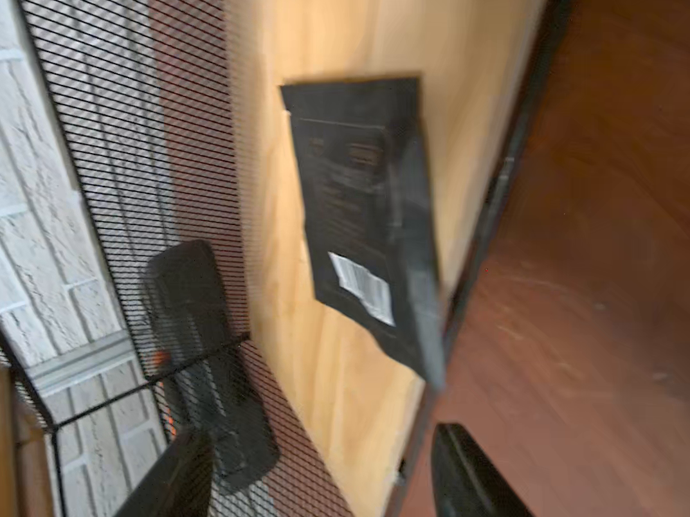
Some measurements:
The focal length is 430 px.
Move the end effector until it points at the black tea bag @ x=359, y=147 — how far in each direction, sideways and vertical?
Translate 1.0cm right and 3.8cm up.

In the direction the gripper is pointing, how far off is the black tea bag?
Roughly 8.2cm.

